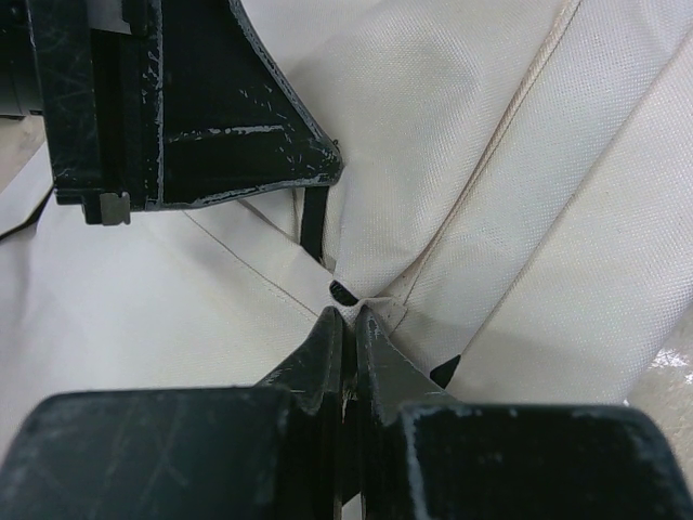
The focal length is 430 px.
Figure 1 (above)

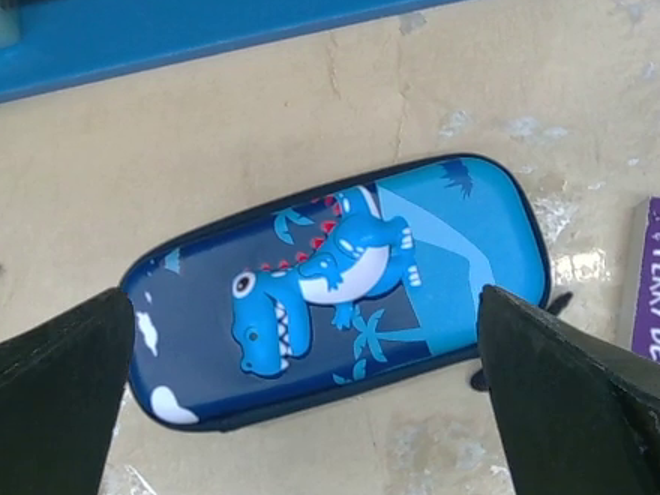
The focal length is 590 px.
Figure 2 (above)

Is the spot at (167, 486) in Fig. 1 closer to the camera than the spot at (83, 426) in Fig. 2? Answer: yes
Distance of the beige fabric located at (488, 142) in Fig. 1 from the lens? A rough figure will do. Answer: 148 mm
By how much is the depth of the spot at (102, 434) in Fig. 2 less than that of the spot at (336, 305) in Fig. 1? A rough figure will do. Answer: 27 mm
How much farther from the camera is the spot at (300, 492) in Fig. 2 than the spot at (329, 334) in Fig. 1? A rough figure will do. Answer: 203 mm
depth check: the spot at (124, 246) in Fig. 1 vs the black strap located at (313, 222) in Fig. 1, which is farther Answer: the spot at (124, 246) in Fig. 1
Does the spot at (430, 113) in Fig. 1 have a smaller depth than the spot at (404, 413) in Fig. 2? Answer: yes
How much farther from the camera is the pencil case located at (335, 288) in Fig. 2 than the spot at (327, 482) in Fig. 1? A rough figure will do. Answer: 223 mm
